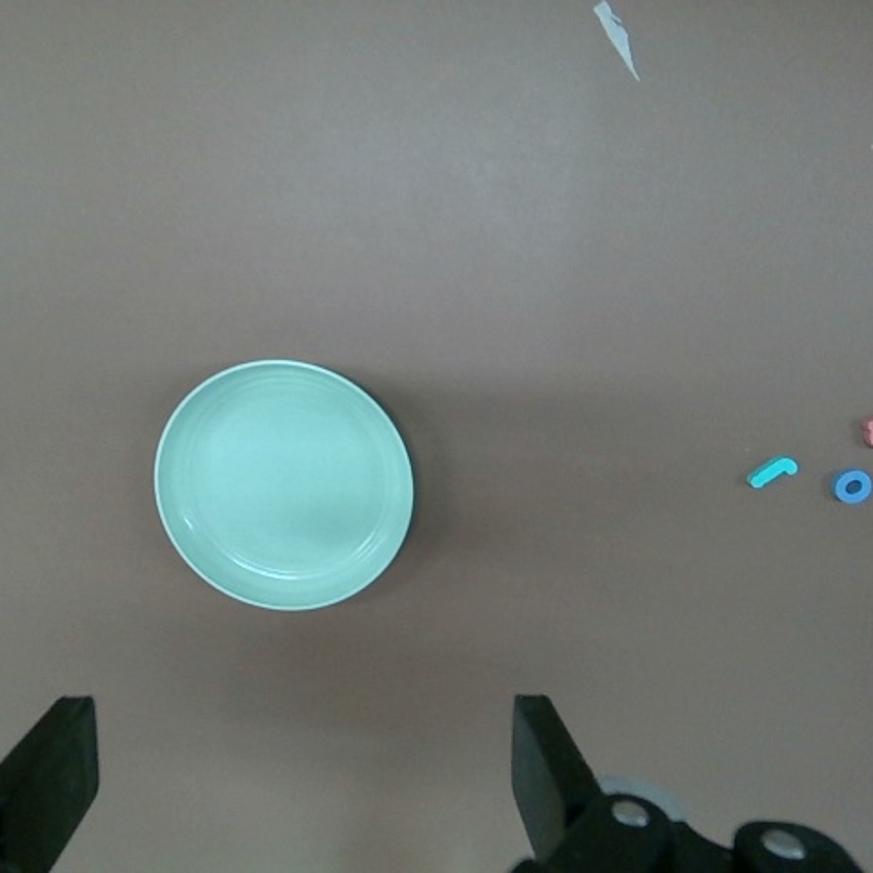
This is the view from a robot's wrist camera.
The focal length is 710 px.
If we only count the gripper's forward direction, how far is the green plate @ (284, 482) from the fingertips, in inches?
15.4 inches
does the gripper need to shift right to line up with the green plate @ (284, 482)
Write 1 for yes and 0 for no.
0
